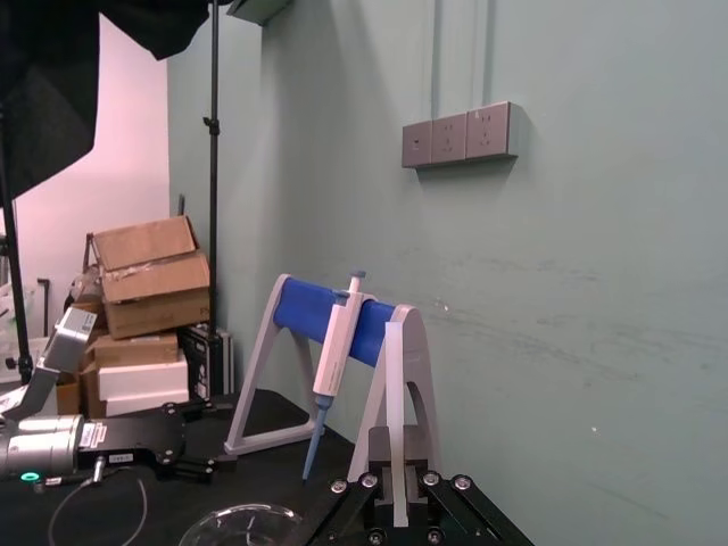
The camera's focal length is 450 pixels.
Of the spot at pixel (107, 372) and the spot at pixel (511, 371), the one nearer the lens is the spot at pixel (511, 371).
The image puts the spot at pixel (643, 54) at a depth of sixty-one centimetres.
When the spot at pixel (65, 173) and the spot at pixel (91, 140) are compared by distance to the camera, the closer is the spot at pixel (91, 140).
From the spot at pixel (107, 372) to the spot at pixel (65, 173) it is one hundred twenty-two centimetres.
